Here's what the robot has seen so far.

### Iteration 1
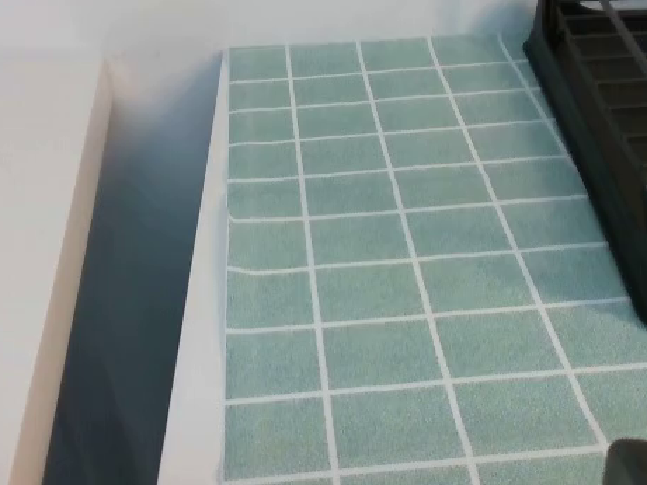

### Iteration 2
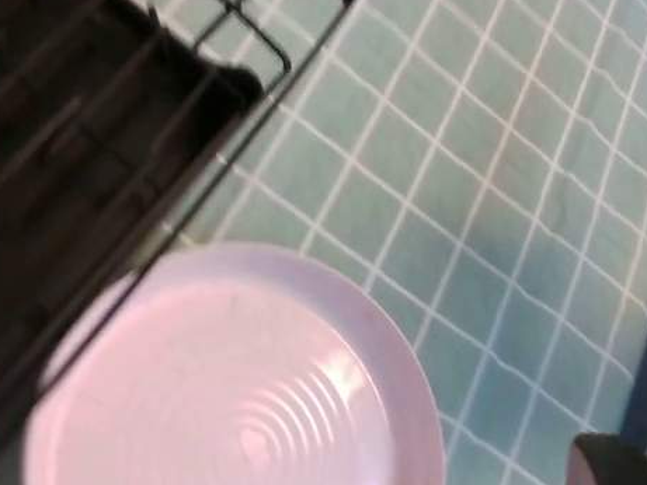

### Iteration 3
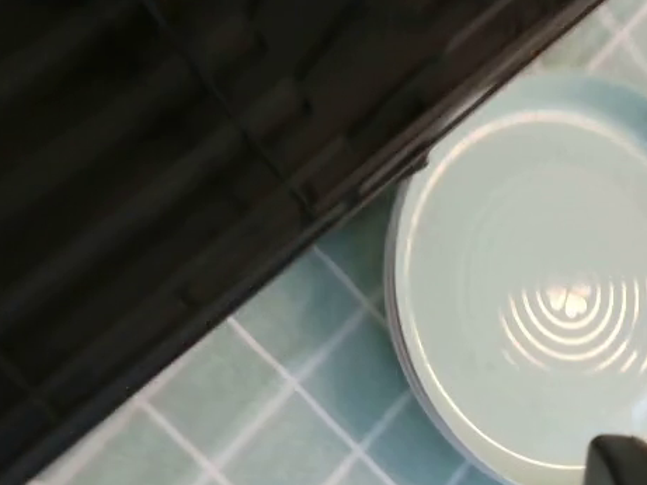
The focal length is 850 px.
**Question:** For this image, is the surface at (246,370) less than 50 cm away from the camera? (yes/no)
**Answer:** Yes

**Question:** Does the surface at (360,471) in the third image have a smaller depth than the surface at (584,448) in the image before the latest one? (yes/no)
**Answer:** No

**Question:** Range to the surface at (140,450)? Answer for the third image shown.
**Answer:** 35.2 cm

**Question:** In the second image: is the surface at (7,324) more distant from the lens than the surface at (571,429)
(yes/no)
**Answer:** No

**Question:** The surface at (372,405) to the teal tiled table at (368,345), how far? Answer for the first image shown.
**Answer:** 3.6 cm

